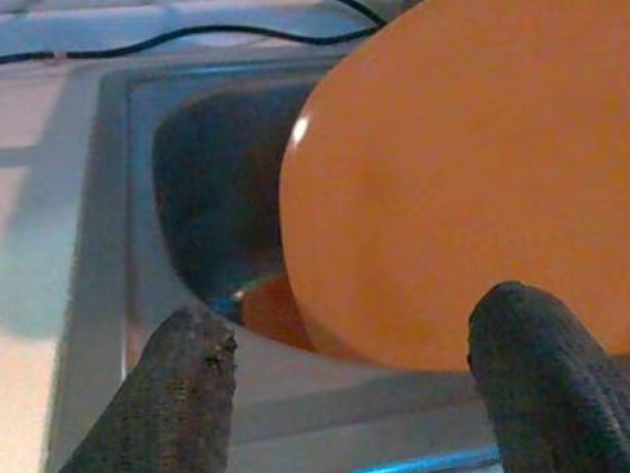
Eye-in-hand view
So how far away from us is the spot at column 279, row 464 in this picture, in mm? 167
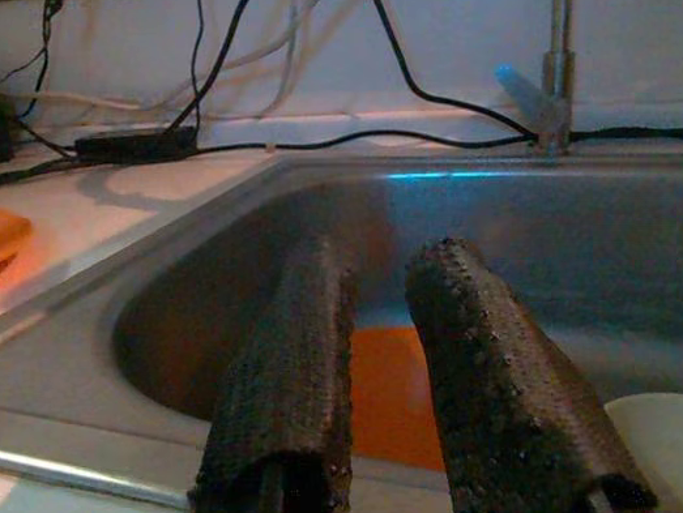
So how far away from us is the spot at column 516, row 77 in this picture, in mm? 425
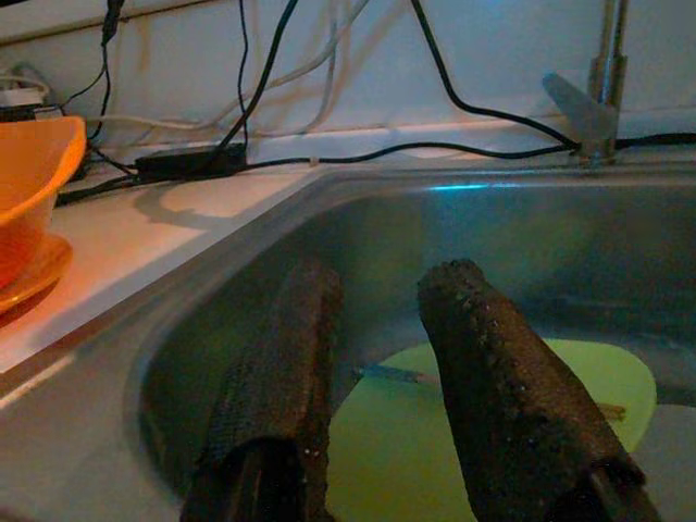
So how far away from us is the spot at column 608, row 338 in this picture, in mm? 384
